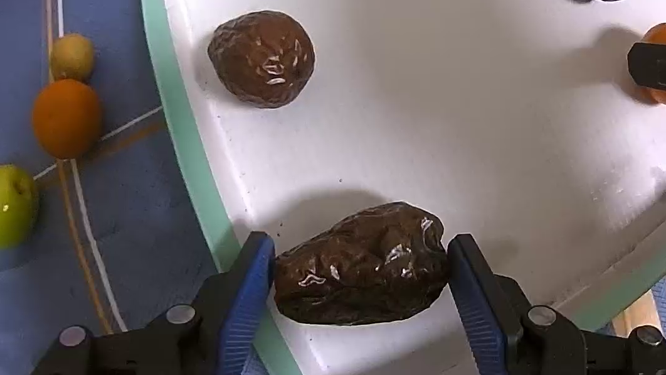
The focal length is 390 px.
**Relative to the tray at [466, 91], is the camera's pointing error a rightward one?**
No.

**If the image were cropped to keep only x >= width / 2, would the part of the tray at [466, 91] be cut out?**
No.

